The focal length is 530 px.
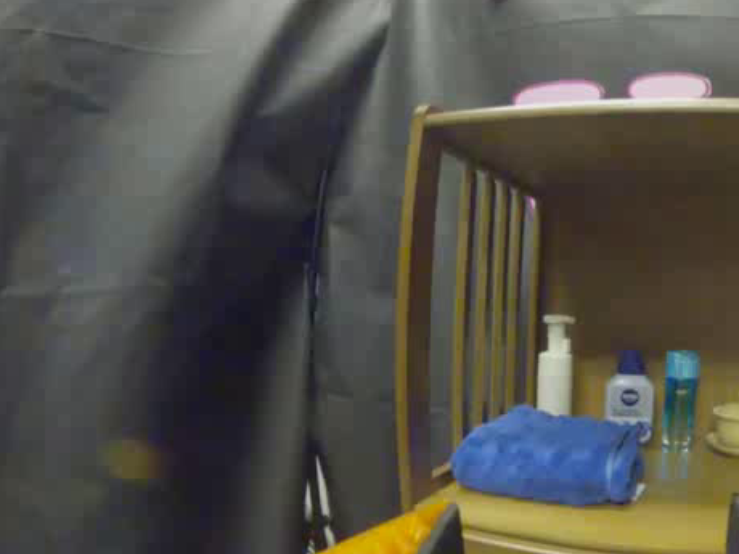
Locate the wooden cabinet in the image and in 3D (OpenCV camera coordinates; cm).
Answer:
(738,190), at (43.0, -13.1, 51.1)

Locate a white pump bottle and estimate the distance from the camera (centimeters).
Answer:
(556, 365), 61.1 centimeters

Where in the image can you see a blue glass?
[681, 399]

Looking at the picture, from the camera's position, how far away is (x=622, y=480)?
0.376 meters

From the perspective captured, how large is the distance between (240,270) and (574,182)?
491 millimetres

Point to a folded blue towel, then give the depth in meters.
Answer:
(550,456), 0.416 meters

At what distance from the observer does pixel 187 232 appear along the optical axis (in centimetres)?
70.3

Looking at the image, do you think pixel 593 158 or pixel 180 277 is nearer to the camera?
pixel 593 158

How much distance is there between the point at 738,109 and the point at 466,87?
623 millimetres

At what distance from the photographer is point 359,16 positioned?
2.906 ft

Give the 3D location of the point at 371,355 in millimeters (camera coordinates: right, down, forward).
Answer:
(0, 136, 811)

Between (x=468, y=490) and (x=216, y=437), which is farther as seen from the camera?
(x=216, y=437)

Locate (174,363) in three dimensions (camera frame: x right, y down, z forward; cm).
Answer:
(-28.5, 12.6, 69.6)

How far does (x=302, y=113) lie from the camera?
824 mm

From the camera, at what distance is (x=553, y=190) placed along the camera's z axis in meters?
0.645

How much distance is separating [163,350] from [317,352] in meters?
0.269

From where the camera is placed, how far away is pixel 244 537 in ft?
2.523

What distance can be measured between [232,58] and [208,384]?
0.538 meters

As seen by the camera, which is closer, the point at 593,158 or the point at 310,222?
the point at 593,158

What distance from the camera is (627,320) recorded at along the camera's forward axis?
0.647m

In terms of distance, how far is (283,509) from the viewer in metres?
0.785
